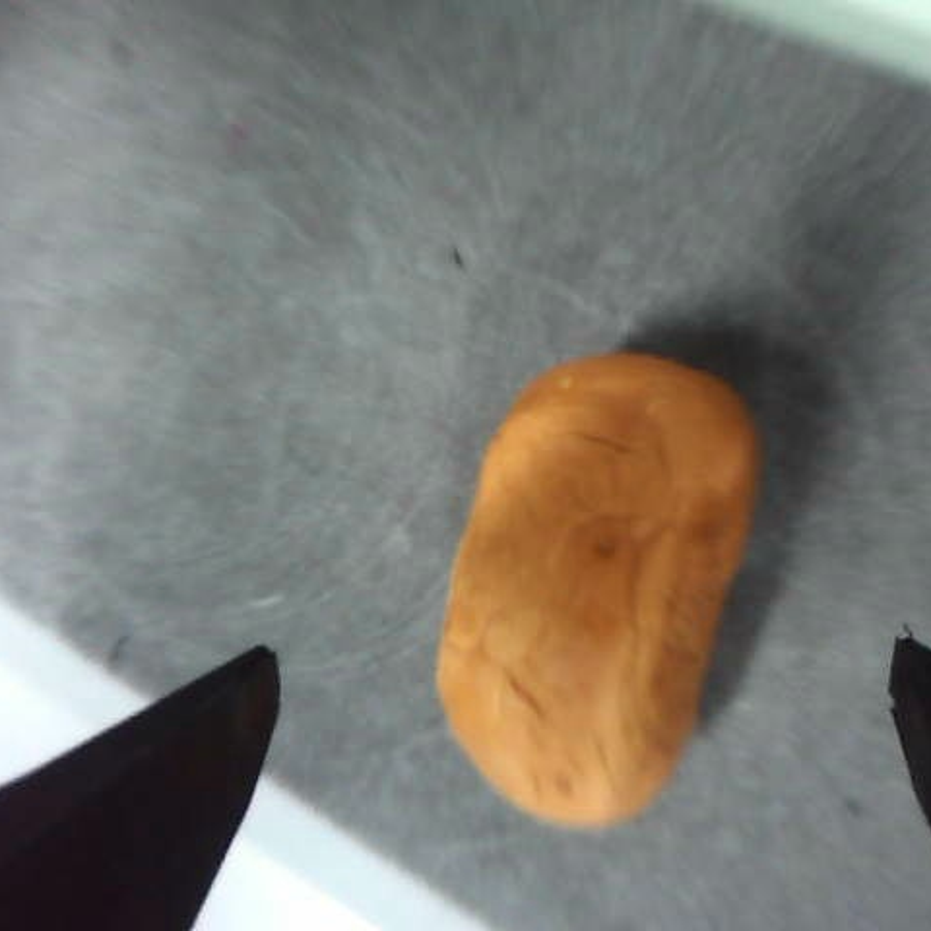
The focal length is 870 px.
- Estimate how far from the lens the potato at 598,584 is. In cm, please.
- About 14.5 cm from the camera.
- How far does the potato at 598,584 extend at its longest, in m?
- It comes to about 0.087 m.
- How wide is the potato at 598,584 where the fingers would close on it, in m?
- Maybe 0.049 m.
